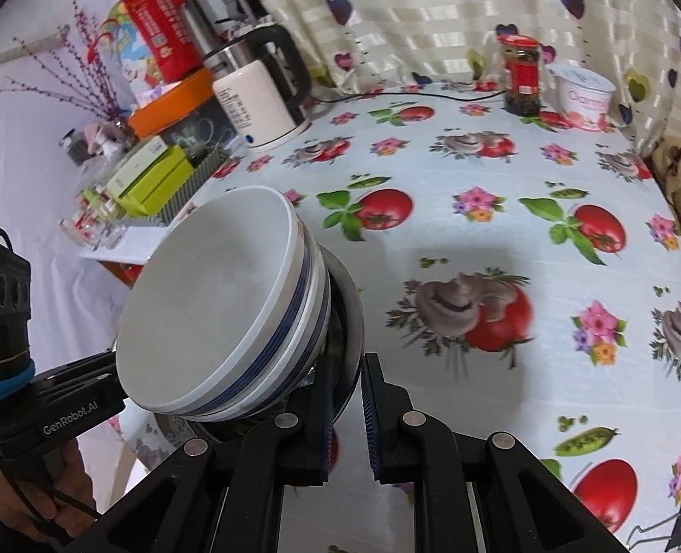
Between the red-lidded jar at (524, 76) and the surface at (121, 196), the object deeper in the scene is the surface at (121, 196).
The white bowls at (217, 296) has a depth from the camera of 15.4 cm.
The depth of the surface at (263, 361) is 8.9 cm.
From the viewpoint of this photo, the surface at (289, 182) is 41.9 cm away.
